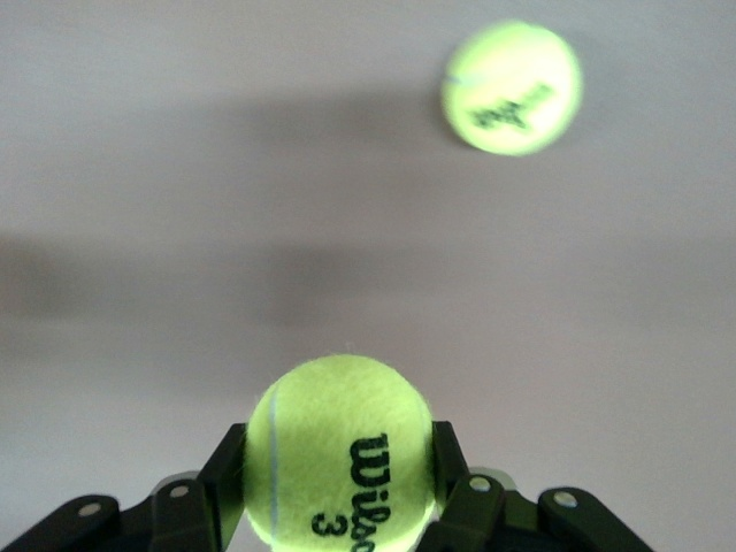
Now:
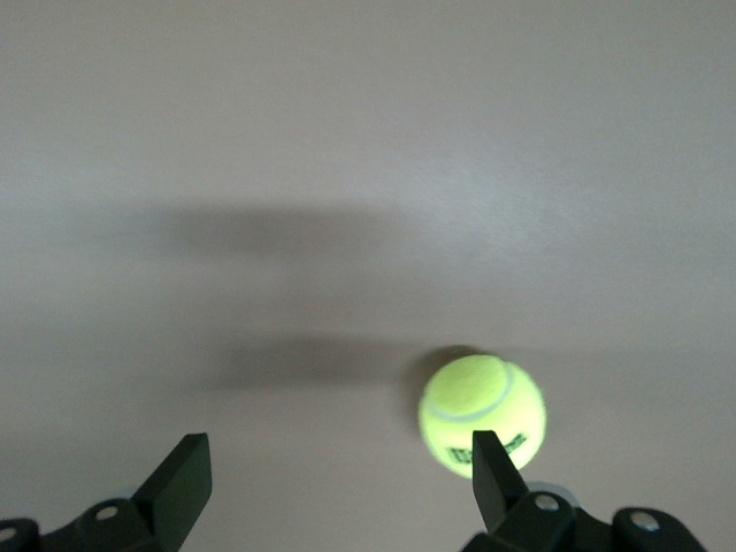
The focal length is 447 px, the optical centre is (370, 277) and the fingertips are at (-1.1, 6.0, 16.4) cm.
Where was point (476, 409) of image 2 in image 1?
[496, 61]
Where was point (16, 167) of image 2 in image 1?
out of view
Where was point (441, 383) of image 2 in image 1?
[460, 54]
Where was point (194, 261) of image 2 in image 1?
out of view
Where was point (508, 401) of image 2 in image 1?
[530, 46]
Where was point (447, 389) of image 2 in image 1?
[466, 55]
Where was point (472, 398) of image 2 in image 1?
[491, 52]
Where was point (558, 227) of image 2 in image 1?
out of view
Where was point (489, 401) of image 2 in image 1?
[509, 49]
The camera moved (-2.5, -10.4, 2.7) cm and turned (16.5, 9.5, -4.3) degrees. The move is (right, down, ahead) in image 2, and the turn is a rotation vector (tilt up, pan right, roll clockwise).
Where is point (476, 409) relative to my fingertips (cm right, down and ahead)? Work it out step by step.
In image 1: (496, 61)
Lens distortion: small
Corrected for the turn = (496, 61) rotated by (-16.5, -9.5, 4.3) degrees = (421, 214)
Shift in y = 214 - 409 = -195 px
Pixels from centre = 214 - 277 = -63 px
Depth = (focal length * move down - pixels from centre * move ahead) / shift = (447 * (-10.4) - (-63) * 2.7) / (-195) = (-4648.8 - (-170.1)) / (-195) = -4478.7 / (-195) = 23.0 cm
Right of the camera = (x - centre x) * depth / focal length = (476 - 370) * 23.0 / 447 = 5.5 cm
Down from the camera = (y - centre y) * depth / focal length = (409 - 277) * 23.0 / 447 = 6.8 cm
From the fingertips = (right, down, depth) - fingertips = (5.5, 6.8, 23.0) - (-1.1, 6.0, 16.4) = (6.6, 0.8, 6.6) cm
Is that point where the fingertips would close? no
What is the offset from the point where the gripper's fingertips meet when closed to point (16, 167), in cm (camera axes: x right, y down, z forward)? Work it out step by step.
In image 1: out of view, so can't triangulate
Depth ~ 27.0 cm
Right of the camera ~ -21.7 cm
Down from the camera ~ -6.8 cm
From the fingertips = (right, down, depth) - fingertips = (-21.7, -6.8, 27.0) - (-1.1, 6.0, 16.4) = (-20.6, -12.8, 10.6) cm
Is that point where the fingertips would close? no
